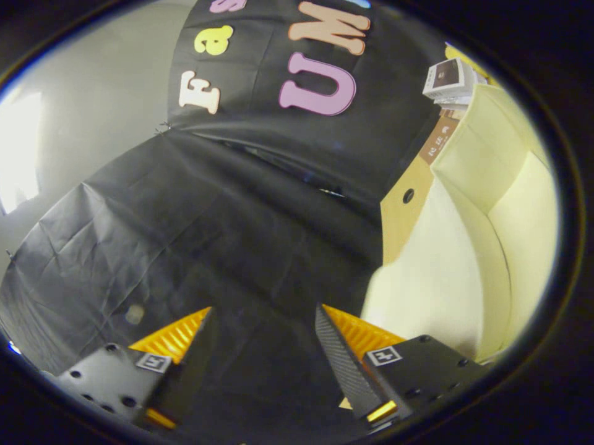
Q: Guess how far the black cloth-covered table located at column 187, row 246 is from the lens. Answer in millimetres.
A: Roughly 534 mm.
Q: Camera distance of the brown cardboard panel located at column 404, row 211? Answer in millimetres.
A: The depth is 542 mm.
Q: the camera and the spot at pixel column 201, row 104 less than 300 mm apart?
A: Nope.
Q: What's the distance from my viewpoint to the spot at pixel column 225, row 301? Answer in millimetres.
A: The depth is 468 mm.
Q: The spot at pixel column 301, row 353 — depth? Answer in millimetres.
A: It's roughly 432 mm from the lens.
